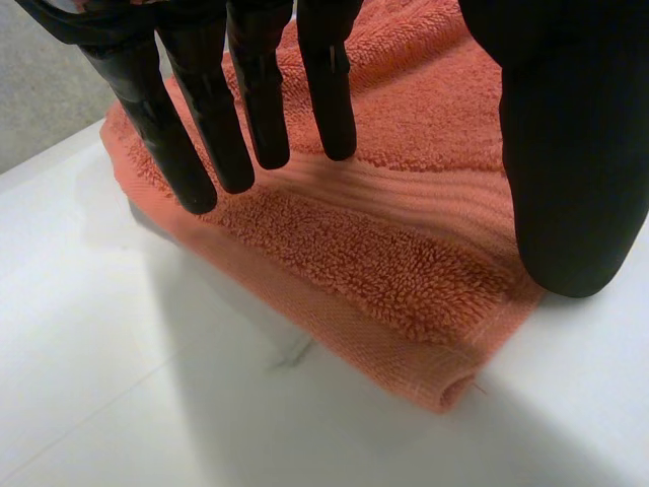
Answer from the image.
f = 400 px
How much is the distance from pixel (9, 139) to pixel (58, 200) in m? Leave out the unit.
0.280
Checking: how far is pixel (422, 411) from my camera right now in m? Leave out the unit.
0.092
How distant is pixel (151, 376) from pixel (21, 320) in m? Leave out the unit.
0.113
How far does pixel (9, 139) lie from the point of view of this shot in m? Leave out the unit.
0.513
Any idea how far pixel (202, 380) is from pixel (102, 330) in m? Leave out the unit.
0.067
